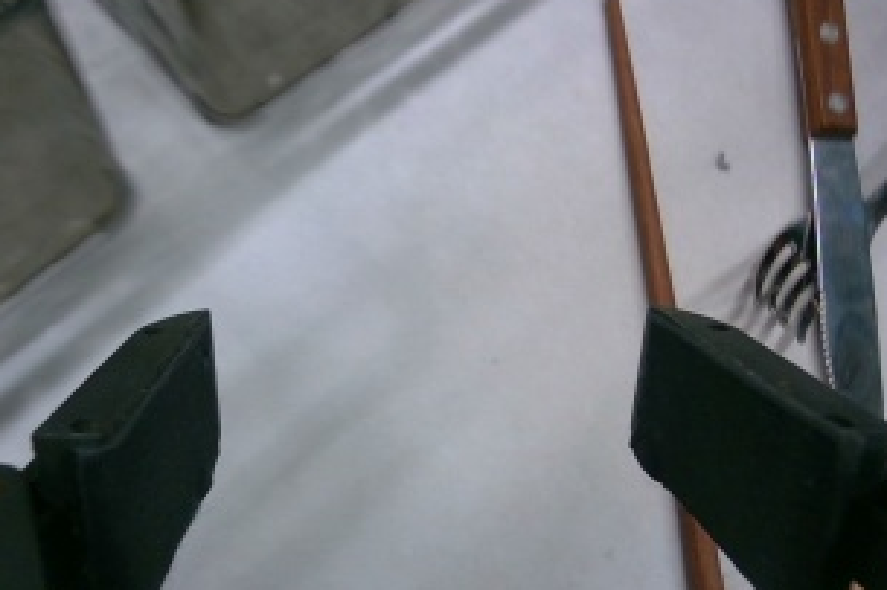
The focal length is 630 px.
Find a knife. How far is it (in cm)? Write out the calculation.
Position in the image: (821, 53)
Edges: (812, 188), (858, 183)
Size in the image = √((858 − 812)² + (188 − 183)²) = 46 px
Physical size ≈ 1.4 cm
Distance from the camera = focal length × physical size ÷ size in the image = 630 × 1.4 ÷ 46 = 19.2 cm
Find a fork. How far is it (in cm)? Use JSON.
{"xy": [786, 292], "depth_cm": 18.8}
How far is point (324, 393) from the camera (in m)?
0.161
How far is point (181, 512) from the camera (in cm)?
8.6
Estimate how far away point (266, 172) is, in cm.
17.6
